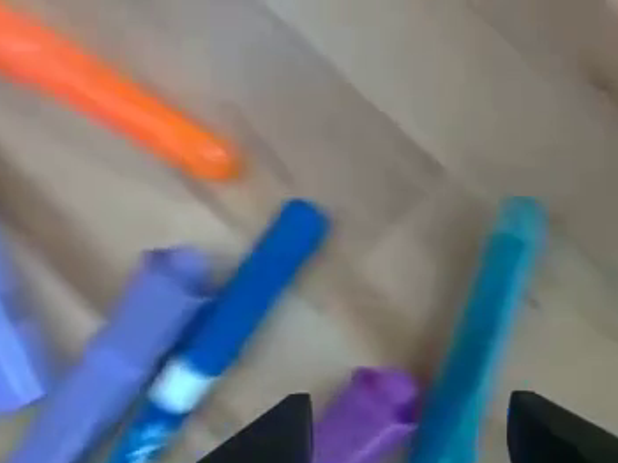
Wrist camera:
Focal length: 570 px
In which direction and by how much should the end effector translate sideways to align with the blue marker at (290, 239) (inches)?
1.1 inches left.

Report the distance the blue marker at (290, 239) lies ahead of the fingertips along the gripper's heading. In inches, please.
About 1.1 inches.

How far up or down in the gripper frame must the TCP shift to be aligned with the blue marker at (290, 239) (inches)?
1.1 inches up.

